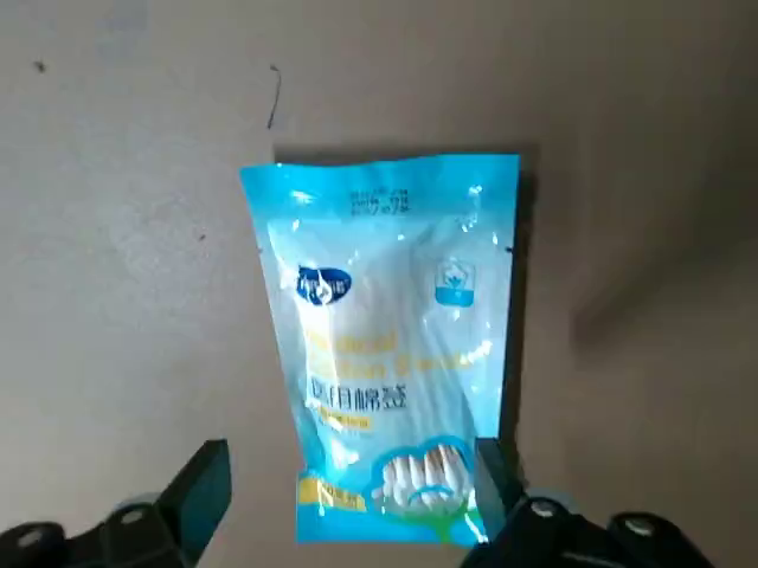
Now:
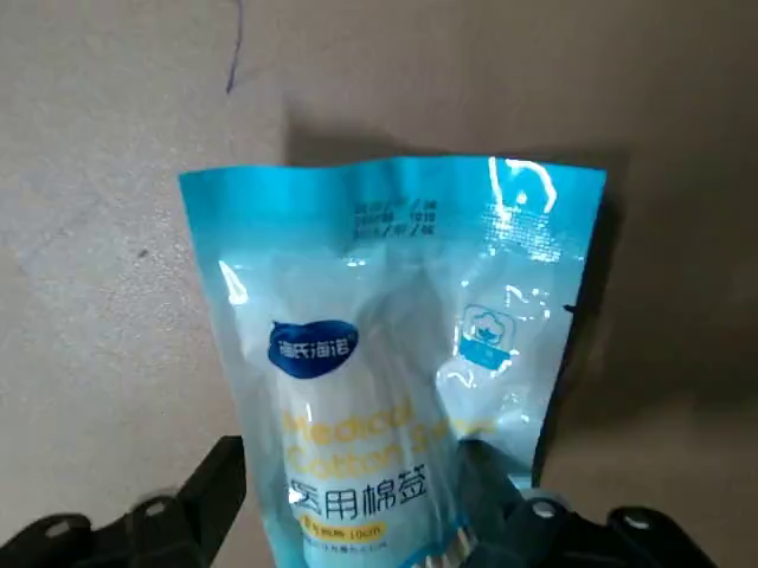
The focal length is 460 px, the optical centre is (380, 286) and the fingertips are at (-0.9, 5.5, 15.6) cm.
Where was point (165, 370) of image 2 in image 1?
[216, 323]
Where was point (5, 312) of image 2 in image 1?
[99, 282]
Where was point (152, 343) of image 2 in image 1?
[208, 302]
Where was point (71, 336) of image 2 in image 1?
[148, 297]
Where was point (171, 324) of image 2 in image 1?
[222, 288]
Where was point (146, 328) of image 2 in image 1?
[203, 291]
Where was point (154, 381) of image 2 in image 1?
[208, 332]
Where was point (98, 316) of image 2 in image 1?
[169, 282]
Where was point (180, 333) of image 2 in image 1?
[229, 294]
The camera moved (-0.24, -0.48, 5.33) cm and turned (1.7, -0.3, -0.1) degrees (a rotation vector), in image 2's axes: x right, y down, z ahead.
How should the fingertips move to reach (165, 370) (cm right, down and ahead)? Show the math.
Same point in image 1: (216, 323)
Lens distortion: small
Without the rotation = (216, 323) rotated by (-1.7, 0.3, 0.1) degrees = (218, 336)
Shift in x = 218 - 165 = 53 px
Pixels from centre = 218 - 380 = -162 px
Depth = (focal length * move right - pixels from centre * move ahead) / shift = (460 * (-0.24) - (-162) * 5.33) / 53 = (-110.4 - (-863.46)) / 53 = 753.06 / 53 = 14.2 cm
Right of the camera = (x - centre x) * depth / focal length = (165 - 380) * 14.2 / 460 = -6.6 cm
Down from the camera = (y - centre y) * depth / focal length = (370 - 286) * 14.2 / 460 = 2.6 cm
Offset = (right, down, depth) - fingertips = (-6.6, 2.6, 14.2) - (-0.9, 5.5, 15.6) = (-5.7, -2.9, -1.4) cm
Between the fingers? no
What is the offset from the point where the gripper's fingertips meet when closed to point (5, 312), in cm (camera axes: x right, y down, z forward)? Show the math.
Same point in image 1: (99, 282)
Lens distortion: small
Without the rotation = (99, 282) rotated by (-1.7, 0.3, 0.1) degrees = (102, 295)
Shift in x = 102 - 5 = 97 px
Pixels from centre = 102 - 380 = -278 px
Depth = (focal length * move right - pixels from centre * move ahead) / shift = (460 * (-0.24) - (-278) * 5.33) / 97 = (-110.4 - (-1481.74)) / 97 = 1371.34 / 97 = 14.1 cm
Right of the camera = (x - centre x) * depth / focal length = (5 - 380) * 14.1 / 460 = -11.5 cm
Down from the camera = (y - centre y) * depth / focal length = (312 - 286) * 14.1 / 460 = 0.8 cm
Offset = (right, down, depth) - fingertips = (-11.5, 0.8, 14.1) - (-0.9, 5.5, 15.6) = (-10.6, -4.7, -1.5) cm
Between the fingers? no
